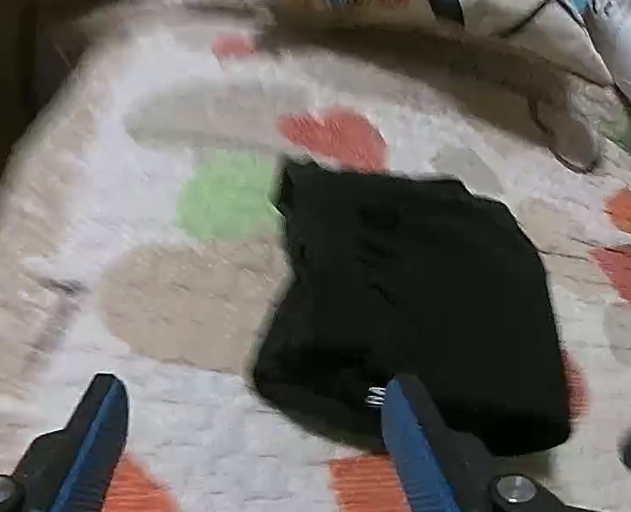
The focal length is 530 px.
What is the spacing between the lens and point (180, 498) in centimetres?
22.1

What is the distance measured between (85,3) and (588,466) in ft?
2.00

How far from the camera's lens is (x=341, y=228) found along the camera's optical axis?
0.28 metres

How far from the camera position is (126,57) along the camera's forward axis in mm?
425

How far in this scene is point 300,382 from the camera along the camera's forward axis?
25.0 centimetres

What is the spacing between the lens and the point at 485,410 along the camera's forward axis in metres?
0.24

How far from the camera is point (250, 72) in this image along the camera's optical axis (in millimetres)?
441

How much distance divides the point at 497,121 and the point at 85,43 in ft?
1.42

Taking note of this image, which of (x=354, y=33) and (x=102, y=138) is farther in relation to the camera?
(x=354, y=33)

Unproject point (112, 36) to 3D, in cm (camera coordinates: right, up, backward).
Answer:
(-19.0, 21.1, -44.9)

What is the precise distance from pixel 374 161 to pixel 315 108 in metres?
0.07

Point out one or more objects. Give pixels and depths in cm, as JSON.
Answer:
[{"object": "heart quilt", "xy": [259, 492], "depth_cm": 23.5}, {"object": "folded black pants", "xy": [410, 299], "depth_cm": 26.9}]

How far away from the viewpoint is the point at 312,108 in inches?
17.36

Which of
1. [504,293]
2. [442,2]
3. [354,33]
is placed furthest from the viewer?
[354,33]

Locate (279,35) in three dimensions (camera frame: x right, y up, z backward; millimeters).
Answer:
(-31, 211, -478)

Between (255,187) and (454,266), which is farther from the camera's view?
(255,187)

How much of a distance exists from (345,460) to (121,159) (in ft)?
0.80

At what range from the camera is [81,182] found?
12.83 inches
